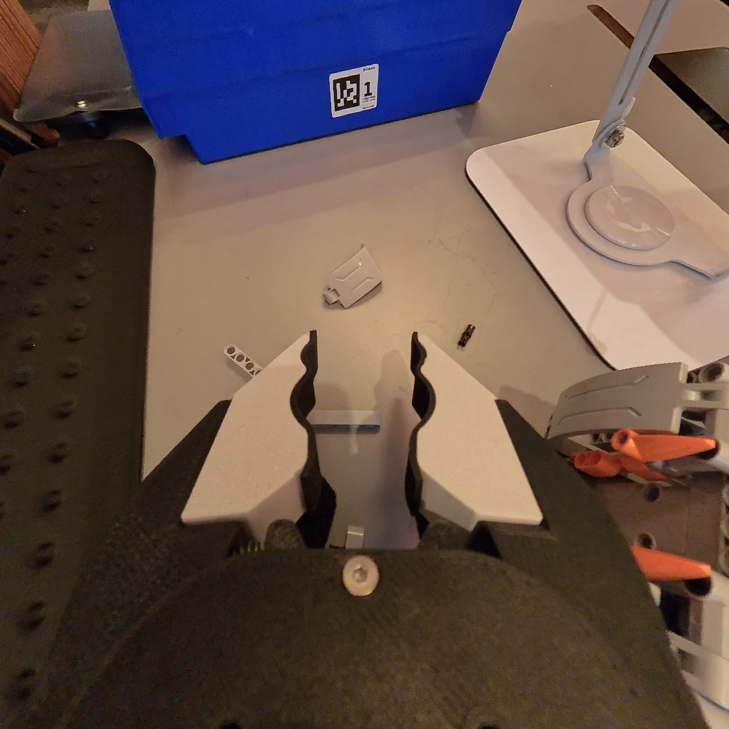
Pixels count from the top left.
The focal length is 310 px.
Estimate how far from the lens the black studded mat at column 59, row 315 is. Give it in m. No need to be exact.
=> 0.17 m
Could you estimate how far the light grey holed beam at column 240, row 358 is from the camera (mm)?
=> 188 mm
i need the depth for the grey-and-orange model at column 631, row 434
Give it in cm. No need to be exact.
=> 9 cm
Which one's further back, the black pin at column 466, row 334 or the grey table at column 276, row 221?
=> the grey table
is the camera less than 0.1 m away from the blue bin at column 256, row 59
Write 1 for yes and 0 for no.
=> 0
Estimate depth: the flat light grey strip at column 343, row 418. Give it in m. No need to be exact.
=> 0.17 m
